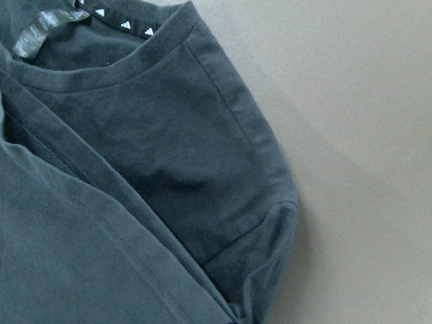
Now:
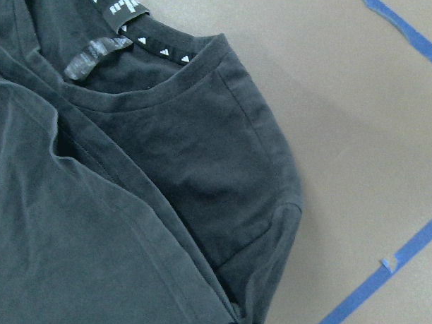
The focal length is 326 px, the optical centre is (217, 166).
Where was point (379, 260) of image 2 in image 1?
out of view
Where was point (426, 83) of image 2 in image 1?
out of view
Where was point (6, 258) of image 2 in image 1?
out of view
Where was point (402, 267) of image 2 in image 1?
out of view
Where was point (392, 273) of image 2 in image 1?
out of view
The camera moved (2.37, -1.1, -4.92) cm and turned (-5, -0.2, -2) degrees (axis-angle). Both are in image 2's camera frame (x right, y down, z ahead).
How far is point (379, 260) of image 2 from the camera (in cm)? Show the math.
Match in image 1: out of view, so can't triangulate
Depth ~ 23.3 cm
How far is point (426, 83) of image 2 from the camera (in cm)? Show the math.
Match in image 1: out of view, so can't triangulate
Depth ~ 23.1 cm
